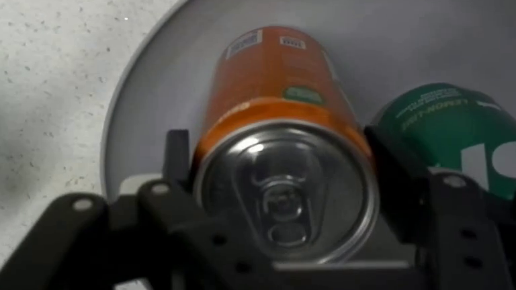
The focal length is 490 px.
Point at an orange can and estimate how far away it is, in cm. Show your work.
Location: (282, 150)
Edges: (197, 143), (367, 143)
Size in the image = 367 - 197 = 170 px
Physical size ≈ 4.9 cm
Depth = focal length * physical size / size in the image = 490 * 4.9 / 170 = 14.1 cm
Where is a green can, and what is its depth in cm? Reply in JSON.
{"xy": [467, 139], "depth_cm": 18.4}
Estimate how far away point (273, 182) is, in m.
0.14
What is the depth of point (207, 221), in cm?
10.3
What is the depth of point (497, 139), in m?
0.18
